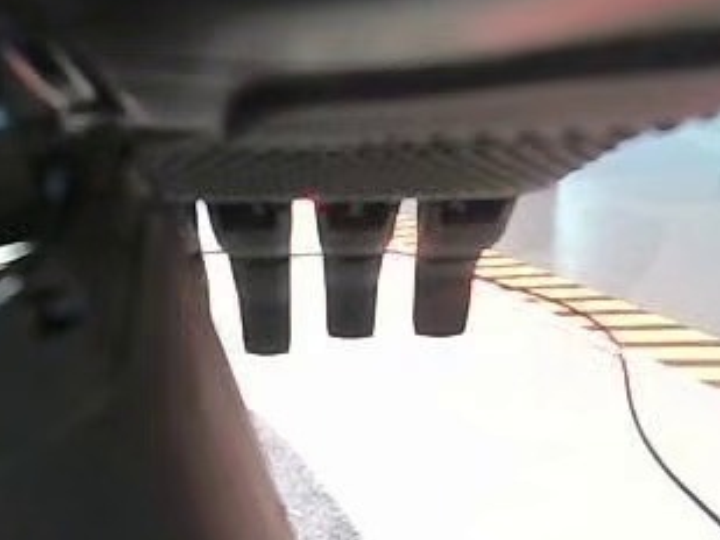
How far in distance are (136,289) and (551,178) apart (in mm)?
43

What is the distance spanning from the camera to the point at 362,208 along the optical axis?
0.108 m

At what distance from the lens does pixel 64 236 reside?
5.2cm

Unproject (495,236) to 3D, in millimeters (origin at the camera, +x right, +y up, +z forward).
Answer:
(22, 5, 119)

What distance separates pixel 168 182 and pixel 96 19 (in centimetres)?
1.5

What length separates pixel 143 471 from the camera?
2.17 inches

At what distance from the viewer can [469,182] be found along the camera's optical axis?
7.3 centimetres

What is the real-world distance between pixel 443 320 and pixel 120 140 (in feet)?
0.327

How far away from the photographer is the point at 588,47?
0.180ft

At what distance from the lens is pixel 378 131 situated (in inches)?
2.36

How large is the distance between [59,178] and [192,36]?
0.046 feet

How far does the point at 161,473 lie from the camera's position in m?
0.056

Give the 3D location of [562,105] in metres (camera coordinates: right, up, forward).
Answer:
(0.015, 0.012, 0.059)

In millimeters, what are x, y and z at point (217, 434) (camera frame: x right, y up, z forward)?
(-13, -15, 63)

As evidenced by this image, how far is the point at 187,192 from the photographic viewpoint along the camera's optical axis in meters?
0.065

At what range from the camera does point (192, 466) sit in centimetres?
5.9
